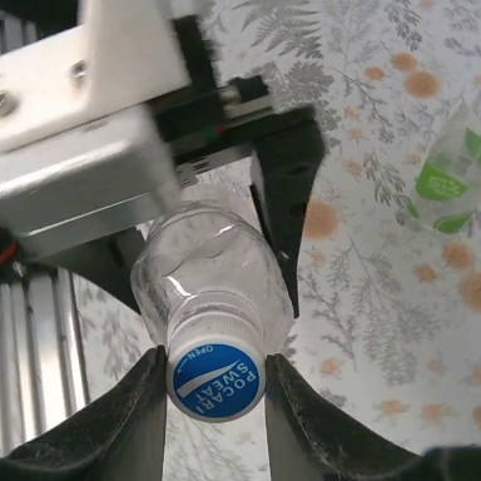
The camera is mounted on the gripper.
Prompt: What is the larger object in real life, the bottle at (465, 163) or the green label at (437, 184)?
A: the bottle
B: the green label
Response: A: the bottle

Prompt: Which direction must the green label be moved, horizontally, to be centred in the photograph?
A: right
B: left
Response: B: left

